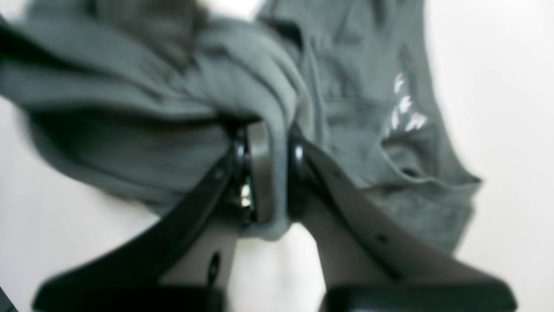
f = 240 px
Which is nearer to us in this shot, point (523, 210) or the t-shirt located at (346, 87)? t-shirt located at (346, 87)
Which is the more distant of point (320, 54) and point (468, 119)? point (468, 119)
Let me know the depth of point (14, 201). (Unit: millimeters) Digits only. 158
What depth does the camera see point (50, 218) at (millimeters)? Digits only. 162
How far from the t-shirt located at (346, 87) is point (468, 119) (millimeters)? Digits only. 100
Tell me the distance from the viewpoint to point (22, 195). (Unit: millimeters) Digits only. 158
